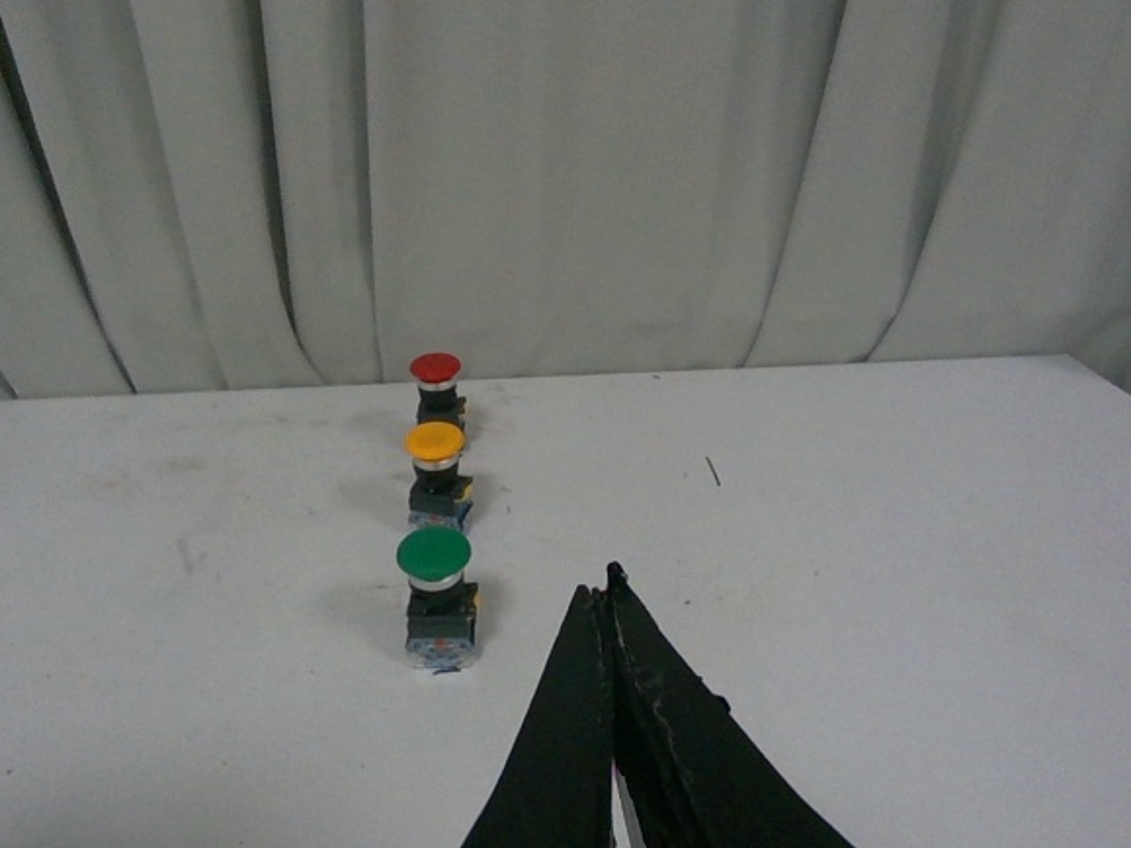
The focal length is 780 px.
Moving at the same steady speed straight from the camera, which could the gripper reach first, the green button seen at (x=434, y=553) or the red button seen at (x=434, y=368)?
the green button

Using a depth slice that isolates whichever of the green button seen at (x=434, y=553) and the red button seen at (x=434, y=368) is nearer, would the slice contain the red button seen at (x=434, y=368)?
no

